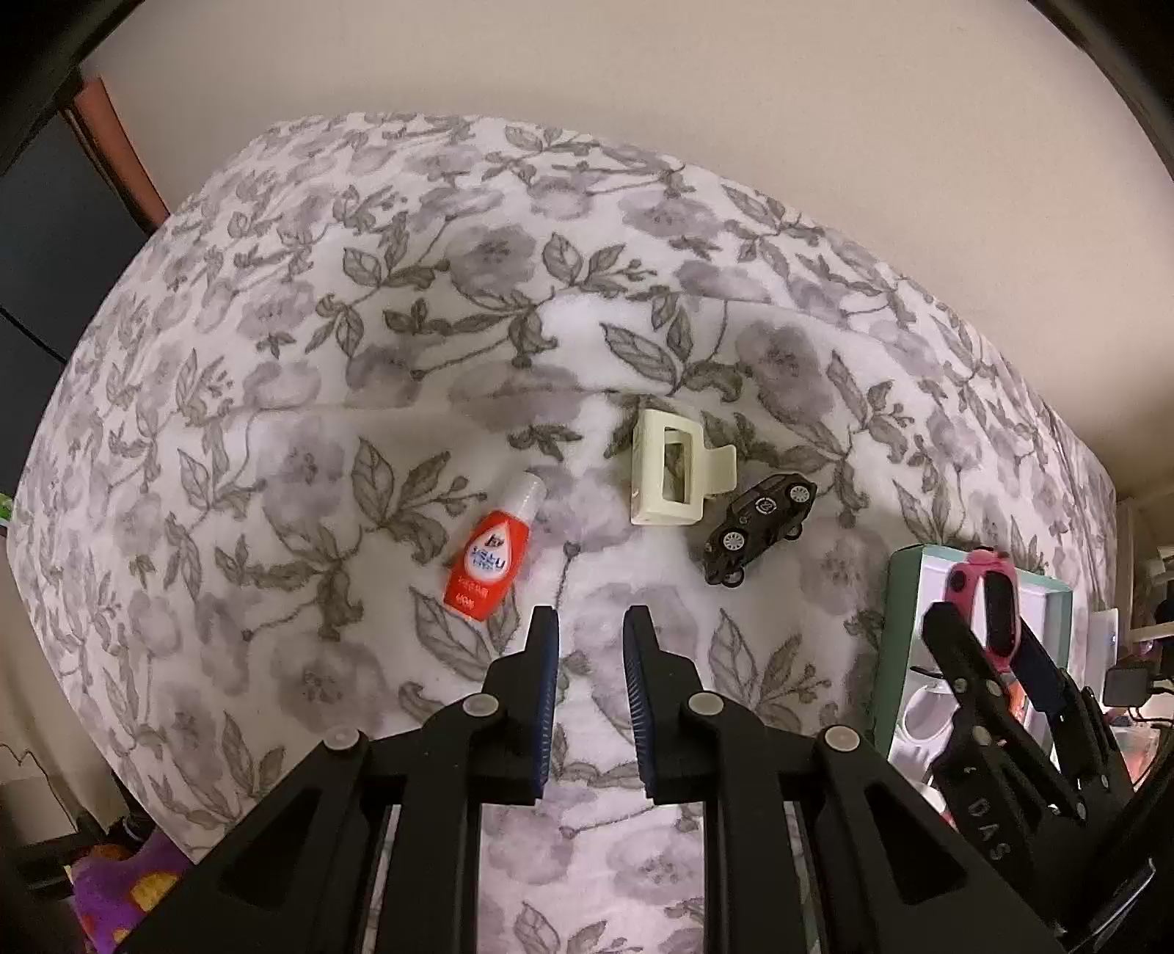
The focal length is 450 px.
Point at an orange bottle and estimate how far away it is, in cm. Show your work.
Pixel: (486, 564)
Edge pixels: (462, 614), (533, 475)
Apparent size = √((533 - 462)² + (614 - 475)²) = 156 px
True size ≈ 7.4 cm
Distance = focal length × true size / apparent size = 450 × 7.4 / 156 = 21.3 cm
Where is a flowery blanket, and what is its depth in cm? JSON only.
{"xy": [389, 312], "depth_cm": 24.8}
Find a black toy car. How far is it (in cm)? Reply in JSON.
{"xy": [772, 511], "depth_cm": 19.8}
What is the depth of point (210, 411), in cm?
22.6
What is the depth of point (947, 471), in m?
0.242
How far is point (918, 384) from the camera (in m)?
0.256
